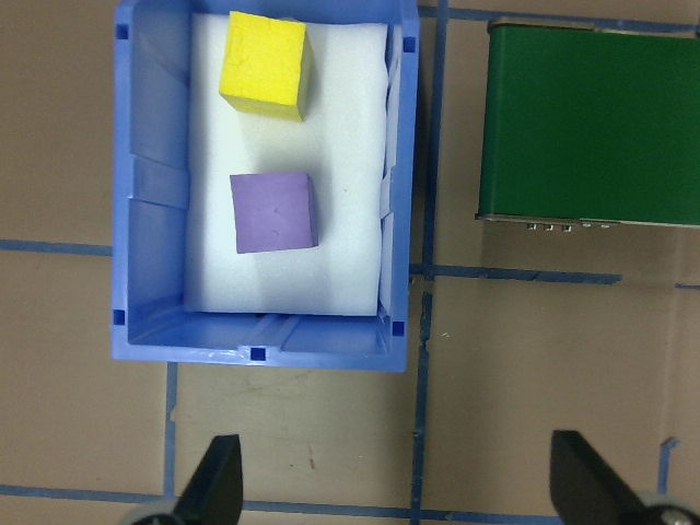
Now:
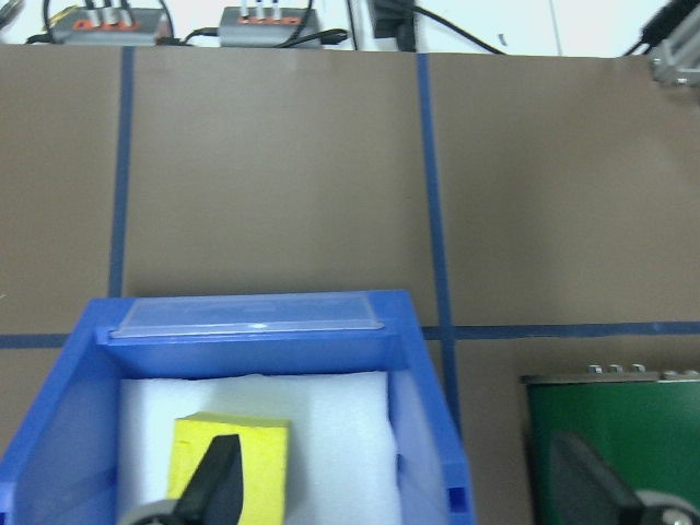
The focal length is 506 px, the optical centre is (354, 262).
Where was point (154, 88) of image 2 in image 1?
out of view
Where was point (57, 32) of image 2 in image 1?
out of view
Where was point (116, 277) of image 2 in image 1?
out of view
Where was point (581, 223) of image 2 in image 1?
out of view
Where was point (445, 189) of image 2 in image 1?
out of view
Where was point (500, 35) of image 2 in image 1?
out of view
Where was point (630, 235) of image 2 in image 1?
out of view
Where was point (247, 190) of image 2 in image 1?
out of view
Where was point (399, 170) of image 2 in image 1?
out of view
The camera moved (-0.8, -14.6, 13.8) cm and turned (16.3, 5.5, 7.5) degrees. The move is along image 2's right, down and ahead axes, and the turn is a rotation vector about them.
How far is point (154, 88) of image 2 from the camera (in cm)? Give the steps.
Match in image 1: out of view, so can't triangulate
Depth by eye ~ 40.8 cm
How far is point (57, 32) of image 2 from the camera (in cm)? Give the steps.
Match in image 1: out of view, so can't triangulate
Depth by eye ~ 43.8 cm
